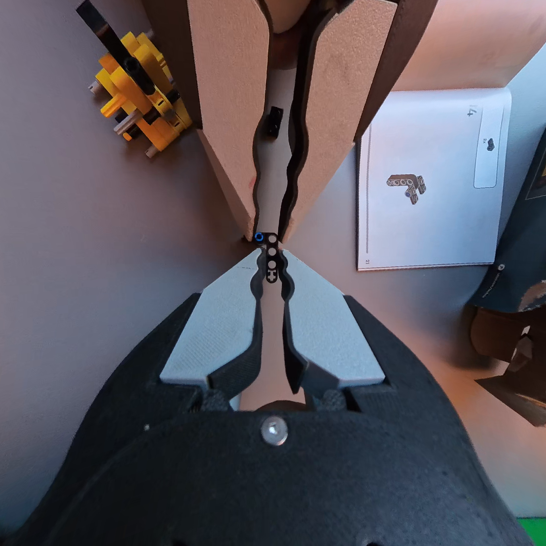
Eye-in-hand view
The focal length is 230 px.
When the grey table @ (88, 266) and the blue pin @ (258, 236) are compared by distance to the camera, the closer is the blue pin.
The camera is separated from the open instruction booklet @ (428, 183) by 16.2cm.
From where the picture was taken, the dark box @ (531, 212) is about 15.3cm away.
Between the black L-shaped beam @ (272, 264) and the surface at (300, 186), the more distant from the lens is the black L-shaped beam @ (272, 264).
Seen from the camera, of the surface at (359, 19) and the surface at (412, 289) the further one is the surface at (412, 289).
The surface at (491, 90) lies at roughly 15.5cm from the camera.
